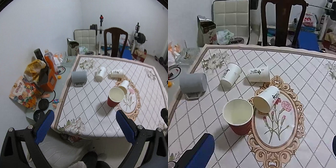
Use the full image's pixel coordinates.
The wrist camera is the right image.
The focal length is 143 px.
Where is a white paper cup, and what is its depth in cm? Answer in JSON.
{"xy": [266, 98], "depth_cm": 47.8}
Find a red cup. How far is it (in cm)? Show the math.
Position in the image: (238, 116)
Opposite edges: (222, 114), (251, 119)
Apparent size = √((251 − 222)² + (119 − 114)²) = 29 px
True size ≈ 8.5 cm
Depth = focal length × true size ÷ apparent size = 143 × 8.5 ÷ 29 = 41.9 cm
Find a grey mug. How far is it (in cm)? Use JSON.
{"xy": [193, 82], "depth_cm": 49.7}
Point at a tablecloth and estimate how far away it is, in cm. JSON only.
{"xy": [320, 122], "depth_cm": 51.2}
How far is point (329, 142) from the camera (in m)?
0.46
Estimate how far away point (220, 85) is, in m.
0.59
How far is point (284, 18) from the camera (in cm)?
121.0
